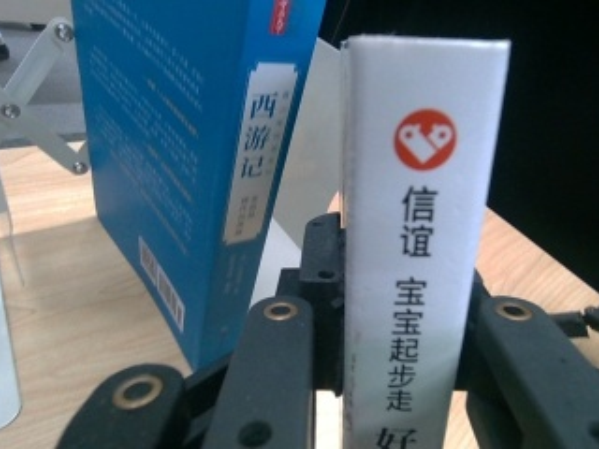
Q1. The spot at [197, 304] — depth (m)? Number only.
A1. 0.221

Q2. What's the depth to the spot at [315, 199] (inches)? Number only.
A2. 13.2

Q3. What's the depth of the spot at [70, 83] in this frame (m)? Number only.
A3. 1.660

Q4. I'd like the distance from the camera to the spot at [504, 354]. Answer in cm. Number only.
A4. 6.1

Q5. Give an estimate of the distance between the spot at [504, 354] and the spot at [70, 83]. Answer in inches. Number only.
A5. 76.3

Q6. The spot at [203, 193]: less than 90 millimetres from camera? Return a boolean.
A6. false

